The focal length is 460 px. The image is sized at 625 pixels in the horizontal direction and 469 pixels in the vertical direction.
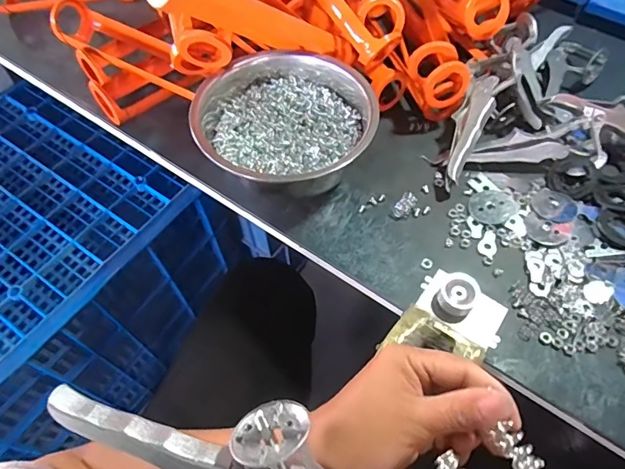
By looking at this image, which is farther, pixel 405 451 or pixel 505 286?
pixel 505 286

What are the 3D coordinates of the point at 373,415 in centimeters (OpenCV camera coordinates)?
(3.6, 10.5, 25.9)

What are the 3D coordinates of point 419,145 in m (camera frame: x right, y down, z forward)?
(0.127, -0.105, 0.540)

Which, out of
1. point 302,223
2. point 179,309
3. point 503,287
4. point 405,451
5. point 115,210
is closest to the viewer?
point 405,451

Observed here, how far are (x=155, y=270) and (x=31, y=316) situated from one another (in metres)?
0.183

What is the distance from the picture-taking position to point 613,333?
403mm

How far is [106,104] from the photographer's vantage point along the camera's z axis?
1.752 ft

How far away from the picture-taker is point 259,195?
502 mm

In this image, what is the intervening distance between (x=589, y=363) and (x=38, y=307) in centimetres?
68.5

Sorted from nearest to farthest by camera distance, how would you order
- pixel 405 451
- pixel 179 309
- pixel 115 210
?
pixel 405 451, pixel 115 210, pixel 179 309

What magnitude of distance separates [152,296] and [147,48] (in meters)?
0.394

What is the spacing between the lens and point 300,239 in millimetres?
464

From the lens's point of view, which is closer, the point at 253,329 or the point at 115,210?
the point at 253,329

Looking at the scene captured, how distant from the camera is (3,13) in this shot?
2.170 ft

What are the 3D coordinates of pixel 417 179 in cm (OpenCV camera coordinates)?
(11.7, -6.1, 50.5)

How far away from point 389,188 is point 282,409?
300 millimetres

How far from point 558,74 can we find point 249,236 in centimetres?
61.4

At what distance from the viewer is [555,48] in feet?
1.941

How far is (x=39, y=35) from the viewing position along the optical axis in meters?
0.659

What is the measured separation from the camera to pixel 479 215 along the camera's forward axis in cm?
47.9

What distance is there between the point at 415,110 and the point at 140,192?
44.9 centimetres

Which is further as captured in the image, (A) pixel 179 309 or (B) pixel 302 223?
(A) pixel 179 309

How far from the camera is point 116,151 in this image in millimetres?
800
